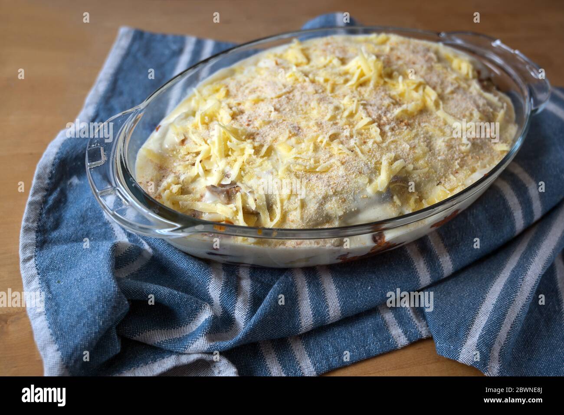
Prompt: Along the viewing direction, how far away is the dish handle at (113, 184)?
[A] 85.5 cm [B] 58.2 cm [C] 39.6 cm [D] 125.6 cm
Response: B

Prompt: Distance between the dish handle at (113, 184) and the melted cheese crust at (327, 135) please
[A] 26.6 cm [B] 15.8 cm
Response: B

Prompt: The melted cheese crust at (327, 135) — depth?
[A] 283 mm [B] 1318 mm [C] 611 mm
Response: C

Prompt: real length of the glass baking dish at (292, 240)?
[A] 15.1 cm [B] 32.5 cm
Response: B

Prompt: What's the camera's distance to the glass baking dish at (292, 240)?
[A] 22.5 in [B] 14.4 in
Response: A

